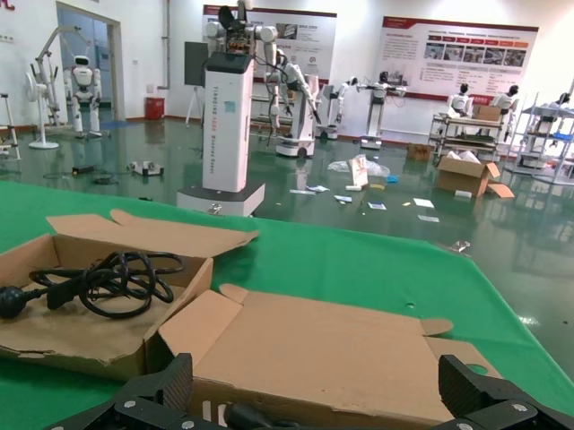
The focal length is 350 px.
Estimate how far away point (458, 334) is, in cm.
46.4
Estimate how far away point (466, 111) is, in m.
6.096
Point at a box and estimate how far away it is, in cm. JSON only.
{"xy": [68, 338], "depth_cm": 38.5}
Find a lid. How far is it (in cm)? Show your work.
Location: (99, 226)
Edges: (49, 216), (238, 246)
Apparent size = sqrt((238 - 49)^2 + (246 - 216)^2) = 191 px
Physical size: about 31.2 cm
Distance from the camera = focal length * physical size / apparent size = 350 * 31.2 / 191 = 57.2 cm
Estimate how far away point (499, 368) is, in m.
0.408
